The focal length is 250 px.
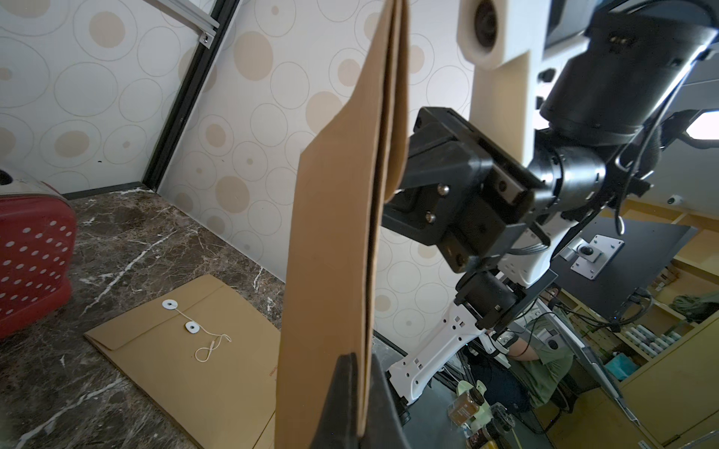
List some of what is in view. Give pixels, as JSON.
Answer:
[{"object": "green shirt", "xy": [544, 361]}]

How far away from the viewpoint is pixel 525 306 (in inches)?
15.95

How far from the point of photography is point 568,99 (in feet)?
0.556

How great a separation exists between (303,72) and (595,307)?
2.968ft

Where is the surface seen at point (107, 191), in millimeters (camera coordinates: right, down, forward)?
(-610, -77, 615)

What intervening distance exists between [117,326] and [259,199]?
42.8 cm

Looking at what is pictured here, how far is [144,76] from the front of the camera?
55.4cm

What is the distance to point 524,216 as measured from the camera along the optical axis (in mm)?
136

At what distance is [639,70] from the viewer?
14.2cm

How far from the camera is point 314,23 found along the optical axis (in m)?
0.623

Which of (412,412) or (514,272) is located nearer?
(514,272)

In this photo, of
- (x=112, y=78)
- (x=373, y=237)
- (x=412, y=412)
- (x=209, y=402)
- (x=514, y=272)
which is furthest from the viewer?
(x=412, y=412)

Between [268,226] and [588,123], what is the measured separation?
744 millimetres

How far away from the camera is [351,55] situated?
0.634m

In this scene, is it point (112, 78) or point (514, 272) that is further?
point (112, 78)

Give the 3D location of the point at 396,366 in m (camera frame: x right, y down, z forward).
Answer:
(0.080, 0.270, 0.510)

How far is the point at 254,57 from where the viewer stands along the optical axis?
2.142 ft

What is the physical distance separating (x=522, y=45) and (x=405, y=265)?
699 millimetres
